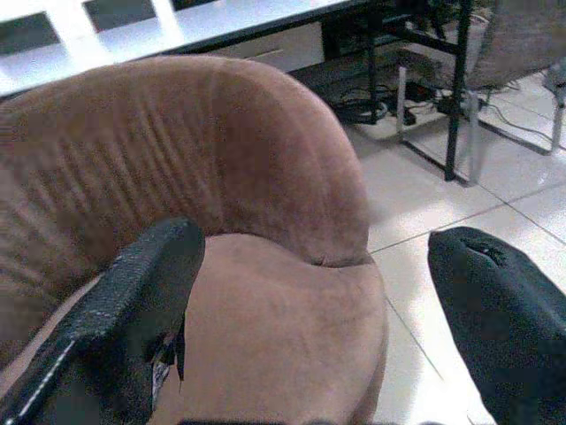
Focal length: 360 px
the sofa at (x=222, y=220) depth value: 797 millimeters
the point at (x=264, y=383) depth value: 517 millimeters
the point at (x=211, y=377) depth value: 531 millimeters
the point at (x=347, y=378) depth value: 530 millimeters
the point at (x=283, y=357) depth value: 544 millimeters
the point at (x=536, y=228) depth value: 1138 millimeters
